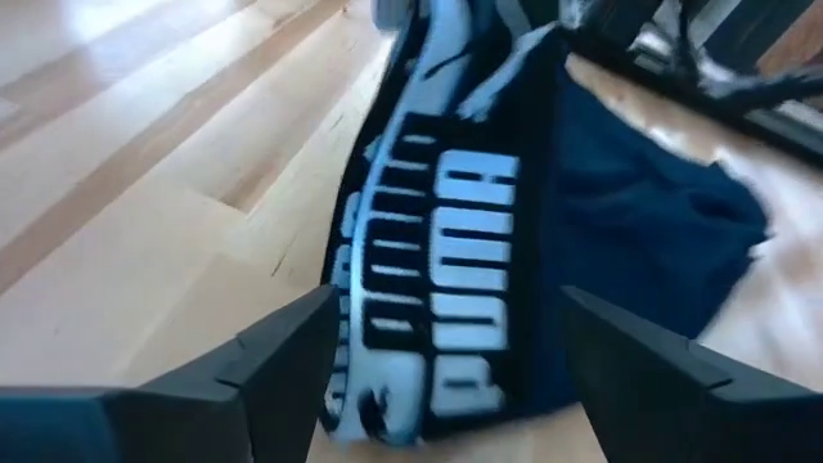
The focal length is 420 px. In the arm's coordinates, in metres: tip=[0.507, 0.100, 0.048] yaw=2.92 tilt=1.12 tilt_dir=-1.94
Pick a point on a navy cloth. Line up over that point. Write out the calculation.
Navy cloth: at (652, 225)
Spot straight below the gripper: (440, 326)
Offset right in the image ≈ 0.145 m
Offset up in the image ≈ 0.107 m
Image right, in the arm's axes = (cos(yaw), sin(yaw)) = (cos(2.92), sin(2.92)) = (-0.976, 0.220)
Image up, in the arm's axes = (-sin(yaw), cos(yaw)) = (-0.220, -0.976)
Move = offset right · image right + offset up · image up = 0.145 · (-0.976, 0.220) + 0.107 · (-0.220, -0.976) = (-0.165, -0.073) m
New position = tip + move = (0.507, 0.100) + (-0.165, -0.073) = (0.342, 0.027) m
Distance to move = √((-0.165)² + (-0.073)²) = 0.180 m
Lined up already (within 0.02 m)? 0.180 ≥ 0.02, so no
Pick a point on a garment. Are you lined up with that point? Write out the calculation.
Garment: at (518, 198)
Spot straight below the gripper: (440, 326)
Offset right in the image ≈ 0.014 m
Offset up in the image ≈ 0.027 m
Image right, in the arm's axes = (cos(yaw), sin(yaw)) = (cos(2.92), sin(2.92)) = (-0.976, 0.220)
Image up, in the arm's axes = (-sin(yaw), cos(yaw)) = (-0.220, -0.976)
Move = offset right · image right + offset up · image up = 0.014 · (-0.976, 0.220) + 0.027 · (-0.220, -0.976) = (-0.020, -0.023) m
New position = tip + move = (0.507, 0.100) + (-0.020, -0.023) = (0.487, 0.077) m
Distance to move = √((-0.020)² + (-0.023)²) = 0.030 m
Lined up (within 0.02 m)? 0.030 ≥ 0.02, so no
